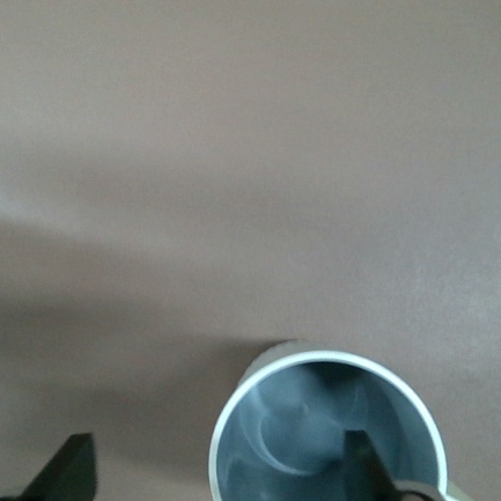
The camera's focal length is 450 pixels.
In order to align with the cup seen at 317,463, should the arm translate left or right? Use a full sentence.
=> To grasp the cup seen at 317,463, the jaws have to slide right.
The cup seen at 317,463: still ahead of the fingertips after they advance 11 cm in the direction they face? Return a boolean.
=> false
